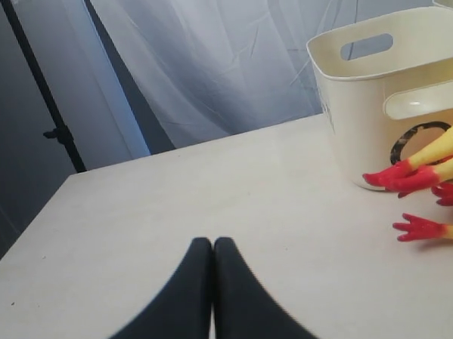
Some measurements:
Distance from the claw tips to the red feet at (395, 174) is estimated at 263 millimeters.
